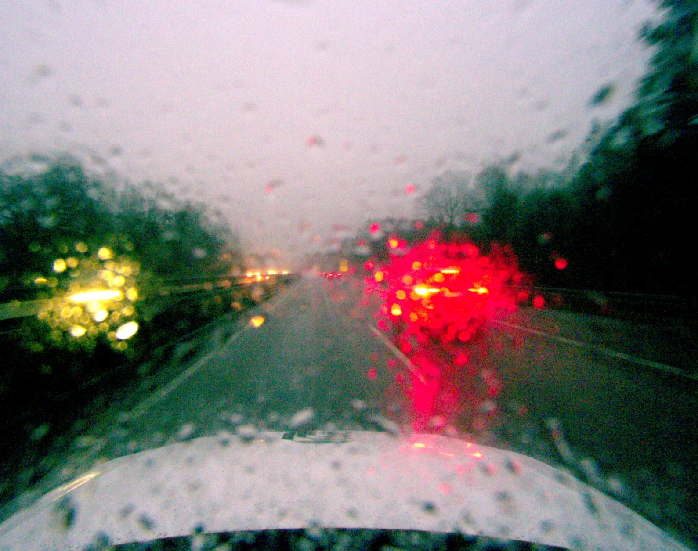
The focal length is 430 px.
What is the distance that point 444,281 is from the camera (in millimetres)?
9284

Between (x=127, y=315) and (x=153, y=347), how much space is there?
3.14 ft

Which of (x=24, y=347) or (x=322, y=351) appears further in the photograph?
(x=322, y=351)

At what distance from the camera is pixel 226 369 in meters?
6.71

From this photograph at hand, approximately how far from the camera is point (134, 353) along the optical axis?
23.6 ft

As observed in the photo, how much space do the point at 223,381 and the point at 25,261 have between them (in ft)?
157

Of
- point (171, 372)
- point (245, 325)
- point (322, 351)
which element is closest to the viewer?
point (171, 372)

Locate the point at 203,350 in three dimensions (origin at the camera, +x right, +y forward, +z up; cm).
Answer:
(-286, 815, -145)

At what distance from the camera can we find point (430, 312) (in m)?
9.23

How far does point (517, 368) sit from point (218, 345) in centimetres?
558

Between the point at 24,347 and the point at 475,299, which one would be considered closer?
the point at 24,347

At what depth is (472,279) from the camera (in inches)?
364

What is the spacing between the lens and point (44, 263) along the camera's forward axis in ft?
140

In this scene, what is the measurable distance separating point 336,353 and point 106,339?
4.47 meters

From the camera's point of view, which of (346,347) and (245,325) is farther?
(245,325)

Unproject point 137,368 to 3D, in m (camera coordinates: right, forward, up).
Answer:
(-3.45, 6.69, -1.50)

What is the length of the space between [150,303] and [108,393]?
4.83 metres

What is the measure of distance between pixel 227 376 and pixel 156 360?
204 centimetres

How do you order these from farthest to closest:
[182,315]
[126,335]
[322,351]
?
1. [182,315]
2. [126,335]
3. [322,351]

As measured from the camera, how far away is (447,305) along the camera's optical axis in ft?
30.2

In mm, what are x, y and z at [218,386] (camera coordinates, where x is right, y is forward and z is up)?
(-1781, 5693, -1485)

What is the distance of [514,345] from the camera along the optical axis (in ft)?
29.6

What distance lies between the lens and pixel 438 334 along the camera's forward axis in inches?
361
